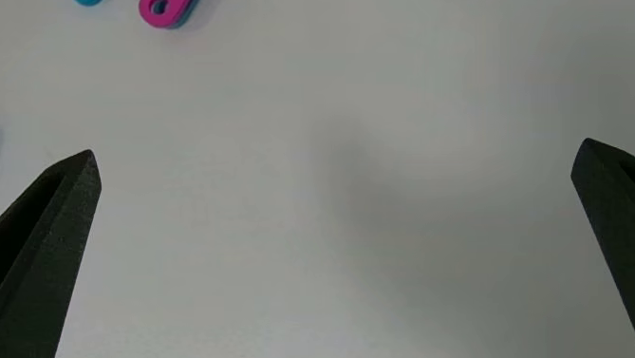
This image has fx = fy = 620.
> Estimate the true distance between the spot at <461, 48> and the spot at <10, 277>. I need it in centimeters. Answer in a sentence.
The distance is about 21.4 centimeters.
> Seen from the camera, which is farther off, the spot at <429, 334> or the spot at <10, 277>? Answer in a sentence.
The spot at <429, 334> lies farther out.
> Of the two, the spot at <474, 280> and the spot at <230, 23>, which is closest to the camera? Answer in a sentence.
Pretty sure it's the spot at <474, 280>.
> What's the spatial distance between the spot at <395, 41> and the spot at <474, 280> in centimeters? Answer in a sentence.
The distance is about 10.5 centimeters.
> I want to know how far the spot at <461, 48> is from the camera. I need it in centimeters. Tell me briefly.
Around 26.1 centimeters.
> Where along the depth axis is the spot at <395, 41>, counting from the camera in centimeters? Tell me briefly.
Roughly 26.6 centimeters.
